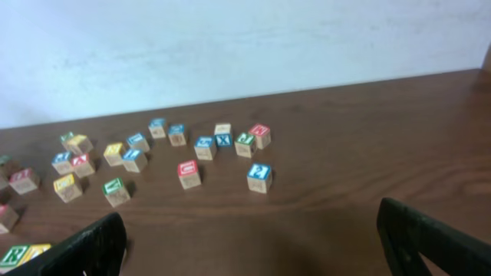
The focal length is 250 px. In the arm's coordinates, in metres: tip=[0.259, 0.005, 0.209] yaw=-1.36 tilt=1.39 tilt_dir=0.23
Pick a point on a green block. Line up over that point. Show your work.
Green block: at (113, 185)
Going straight down, the gripper lands: below the picture
Gap right in the picture ≈ -0.234 m
Gap up in the picture ≈ 0.221 m
Picture right, in the arm's axes = (cos(yaw), sin(yaw)) = (cos(-1.36), sin(-1.36)) = (0.209, -0.978)
Picture up, in the arm's axes = (-sin(yaw), cos(yaw)) = (0.978, 0.209)
Move = gap right × picture right + gap up × picture up = -0.234 × (0.209, -0.978) + 0.221 × (0.978, 0.209) = (0.167, 0.275) m
Target = tip + move = (0.259, 0.005) + (0.167, 0.275) = (0.426, 0.280) m
Distance to move = √(0.167² + 0.275²) = 0.322 m
Already lined up (within 0.02 m)? 0.322 ≥ 0.02, so no
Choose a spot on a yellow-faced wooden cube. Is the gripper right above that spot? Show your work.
Yellow-faced wooden cube: at (115, 152)
Going straight down, the gripper lands: below the picture
Gap right in the picture ≈ -0.267 m
Gap up in the picture ≈ 0.307 m
Picture right, in the arm's axes = (cos(yaw), sin(yaw)) = (cos(-1.36), sin(-1.36)) = (0.209, -0.978)
Picture up, in the arm's axes = (-sin(yaw), cos(yaw)) = (0.978, 0.209)
Move = gap right × picture right + gap up × picture up = -0.267 × (0.209, -0.978) + 0.307 × (0.978, 0.209) = (0.244, 0.325) m
Target = tip + move = (0.259, 0.005) + (0.244, 0.325) = (0.503, 0.330) m
Distance to move = √(0.244² + 0.325²) = 0.406 m
Lined up (within 0.02 m)? 0.406 ≥ 0.02, so no
